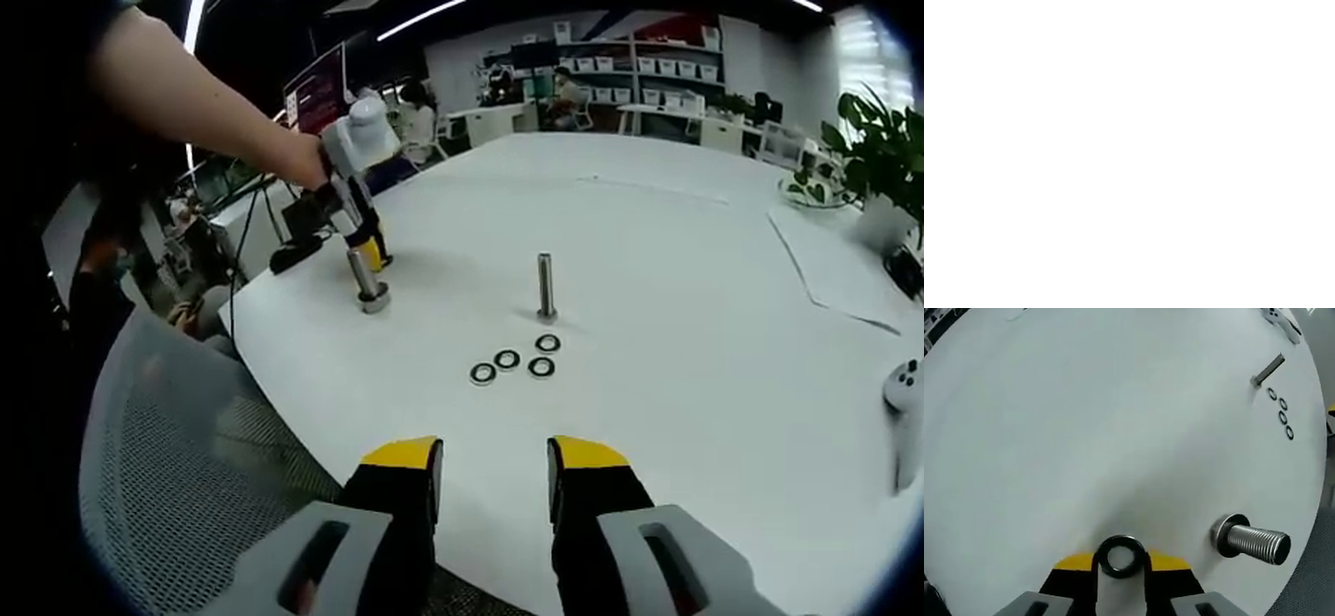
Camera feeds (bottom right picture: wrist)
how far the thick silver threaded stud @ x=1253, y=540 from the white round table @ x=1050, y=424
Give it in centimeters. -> 17.4 cm
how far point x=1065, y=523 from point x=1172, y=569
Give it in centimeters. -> 8.5 cm
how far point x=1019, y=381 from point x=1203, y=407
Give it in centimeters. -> 18.7 cm
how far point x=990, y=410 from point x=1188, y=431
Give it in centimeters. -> 20.1 cm
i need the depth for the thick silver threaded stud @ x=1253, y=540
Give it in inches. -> 3.1 in
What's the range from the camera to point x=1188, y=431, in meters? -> 0.141 m
